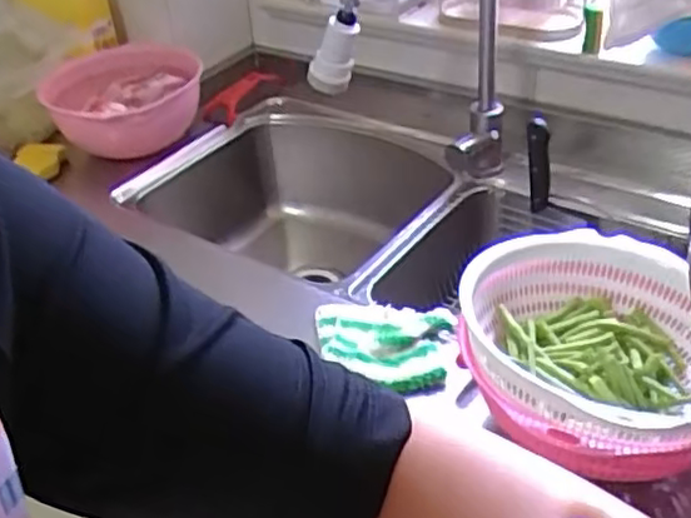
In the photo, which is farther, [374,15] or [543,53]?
[374,15]

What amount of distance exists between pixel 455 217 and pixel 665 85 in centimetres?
32.6

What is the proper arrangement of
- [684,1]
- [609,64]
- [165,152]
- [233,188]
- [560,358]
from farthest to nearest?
[233,188]
[165,152]
[609,64]
[684,1]
[560,358]

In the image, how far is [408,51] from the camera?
1.255 metres

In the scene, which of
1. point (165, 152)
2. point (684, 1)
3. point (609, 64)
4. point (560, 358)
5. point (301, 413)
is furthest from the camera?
point (165, 152)

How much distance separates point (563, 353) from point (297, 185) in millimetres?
762

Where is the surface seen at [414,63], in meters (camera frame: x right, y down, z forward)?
(0.112, -0.316, 1.268)

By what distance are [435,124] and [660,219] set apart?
413 mm

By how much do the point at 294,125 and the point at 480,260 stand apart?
72.2 centimetres

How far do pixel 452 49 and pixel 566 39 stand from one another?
0.179 metres

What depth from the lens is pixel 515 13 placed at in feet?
3.963

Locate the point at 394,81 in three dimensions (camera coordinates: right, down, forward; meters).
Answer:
(0.083, -0.298, 1.323)

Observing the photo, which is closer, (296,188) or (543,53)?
(543,53)

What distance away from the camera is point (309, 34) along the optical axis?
4.398 ft

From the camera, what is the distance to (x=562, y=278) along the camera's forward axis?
0.775 metres

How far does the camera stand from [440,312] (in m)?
0.831

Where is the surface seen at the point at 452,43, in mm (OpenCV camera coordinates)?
(162, -326, 1191)

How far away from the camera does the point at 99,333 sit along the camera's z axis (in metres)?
0.256

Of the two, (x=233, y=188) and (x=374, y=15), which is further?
(x=233, y=188)

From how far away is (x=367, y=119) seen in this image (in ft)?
4.179

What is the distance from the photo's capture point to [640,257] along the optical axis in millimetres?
754

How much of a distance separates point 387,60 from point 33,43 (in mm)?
596

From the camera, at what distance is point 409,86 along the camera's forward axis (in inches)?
51.63
